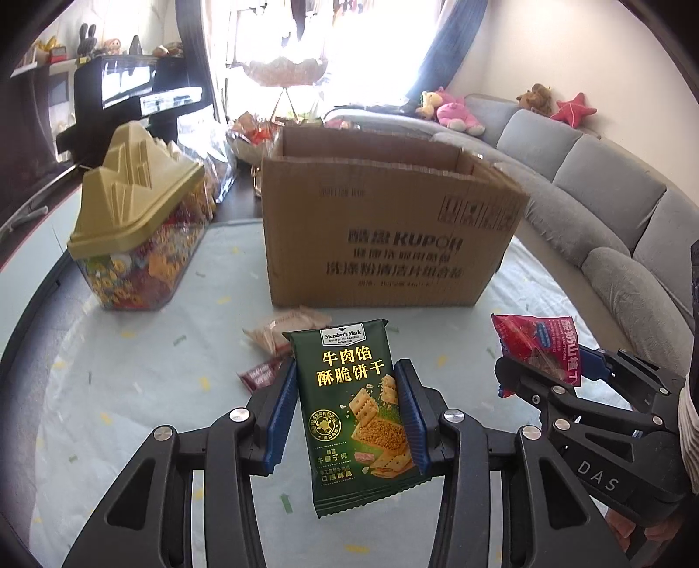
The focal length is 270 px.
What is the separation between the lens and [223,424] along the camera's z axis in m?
0.07

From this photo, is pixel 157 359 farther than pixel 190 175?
No

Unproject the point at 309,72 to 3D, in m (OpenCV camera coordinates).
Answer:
(-0.074, -0.451, 0.395)

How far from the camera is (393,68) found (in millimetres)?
2207

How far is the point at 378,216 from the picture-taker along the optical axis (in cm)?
19.8

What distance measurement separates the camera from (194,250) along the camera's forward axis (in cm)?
31.5

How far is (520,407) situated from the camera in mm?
201

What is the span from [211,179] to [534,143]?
194.5 cm

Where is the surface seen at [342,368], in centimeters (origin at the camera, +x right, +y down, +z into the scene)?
(-0.2, 3.1, 11.3)

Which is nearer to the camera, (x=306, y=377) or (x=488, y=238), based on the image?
(x=306, y=377)

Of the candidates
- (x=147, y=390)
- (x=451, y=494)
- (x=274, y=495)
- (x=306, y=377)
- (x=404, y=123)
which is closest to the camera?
(x=451, y=494)

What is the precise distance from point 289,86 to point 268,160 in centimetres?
42.8

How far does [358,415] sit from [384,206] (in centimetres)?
14.8

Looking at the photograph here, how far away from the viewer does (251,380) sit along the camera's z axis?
198 millimetres

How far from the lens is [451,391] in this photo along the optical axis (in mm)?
214

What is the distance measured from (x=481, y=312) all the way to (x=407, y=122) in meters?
1.80

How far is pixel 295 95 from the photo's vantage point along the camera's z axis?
58.1cm

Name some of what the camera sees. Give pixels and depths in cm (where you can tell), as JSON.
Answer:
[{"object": "gold lid", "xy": [136, 219], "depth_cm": 18.2}, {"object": "dark red striped packet", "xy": [262, 374], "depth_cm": 20.3}, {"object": "round table", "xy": [109, 393]}, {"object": "green cracker packet", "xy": [356, 411], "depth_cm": 10.4}, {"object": "grey sofa", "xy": [612, 210]}, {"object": "open cardboard box", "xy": [389, 236], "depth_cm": 21.2}]
